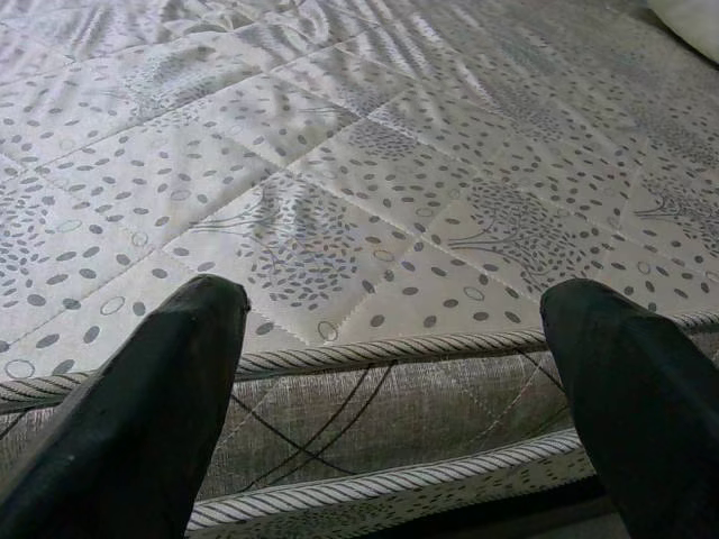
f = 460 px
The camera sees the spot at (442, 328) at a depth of 8.8 in.
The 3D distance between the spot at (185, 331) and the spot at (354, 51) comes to 17.0 in.
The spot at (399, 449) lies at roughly 8.5 in from the camera.
